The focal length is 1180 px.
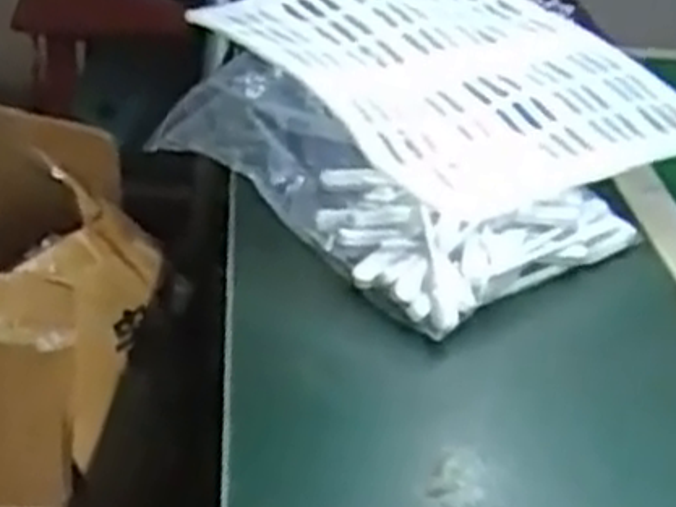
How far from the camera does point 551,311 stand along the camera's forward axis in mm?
746

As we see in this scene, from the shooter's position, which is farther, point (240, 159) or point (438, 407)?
point (240, 159)

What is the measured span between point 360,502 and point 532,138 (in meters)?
0.33

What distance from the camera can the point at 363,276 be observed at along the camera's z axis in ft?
2.38

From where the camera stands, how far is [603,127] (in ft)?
2.72

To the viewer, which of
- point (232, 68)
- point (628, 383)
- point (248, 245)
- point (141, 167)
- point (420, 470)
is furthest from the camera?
point (141, 167)

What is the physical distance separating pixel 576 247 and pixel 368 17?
25.4 cm

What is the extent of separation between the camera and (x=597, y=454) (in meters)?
0.60

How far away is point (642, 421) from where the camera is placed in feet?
2.08

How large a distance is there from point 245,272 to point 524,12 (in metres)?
0.36

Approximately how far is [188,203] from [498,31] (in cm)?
57.5

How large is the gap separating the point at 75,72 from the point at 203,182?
23.9cm

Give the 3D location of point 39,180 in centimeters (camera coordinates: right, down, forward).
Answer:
(-26.1, -6.4, 105.3)

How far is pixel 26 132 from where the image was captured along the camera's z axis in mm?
1033

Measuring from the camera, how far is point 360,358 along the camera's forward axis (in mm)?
684

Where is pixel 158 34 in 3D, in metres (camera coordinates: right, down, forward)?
(-0.195, -0.238, 1.298)

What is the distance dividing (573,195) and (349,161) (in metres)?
0.15

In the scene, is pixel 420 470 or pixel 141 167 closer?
pixel 420 470

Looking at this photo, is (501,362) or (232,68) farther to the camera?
(232,68)

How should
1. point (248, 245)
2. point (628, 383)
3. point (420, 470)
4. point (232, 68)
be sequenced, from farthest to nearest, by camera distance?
point (232, 68)
point (248, 245)
point (628, 383)
point (420, 470)

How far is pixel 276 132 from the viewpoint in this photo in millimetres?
815

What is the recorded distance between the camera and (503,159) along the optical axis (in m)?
0.77

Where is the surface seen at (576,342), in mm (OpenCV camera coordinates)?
(146, 55, 716)
